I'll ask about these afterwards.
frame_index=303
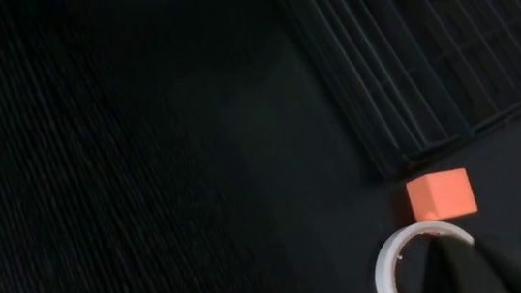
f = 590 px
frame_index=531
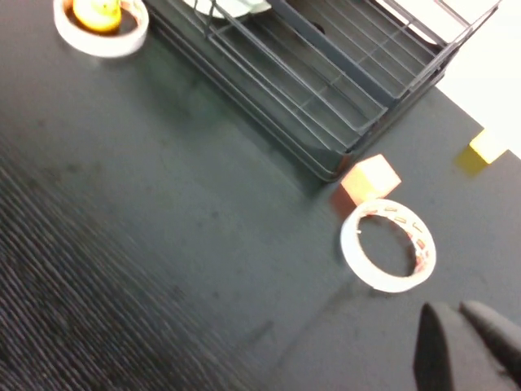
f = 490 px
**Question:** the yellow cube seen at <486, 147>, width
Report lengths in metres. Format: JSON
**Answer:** {"value_m": 0.037}

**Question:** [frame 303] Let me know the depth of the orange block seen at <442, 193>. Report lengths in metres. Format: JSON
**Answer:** {"value_m": 0.486}

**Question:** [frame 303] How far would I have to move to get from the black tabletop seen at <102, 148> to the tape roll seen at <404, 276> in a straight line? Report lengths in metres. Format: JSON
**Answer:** {"value_m": 0.272}

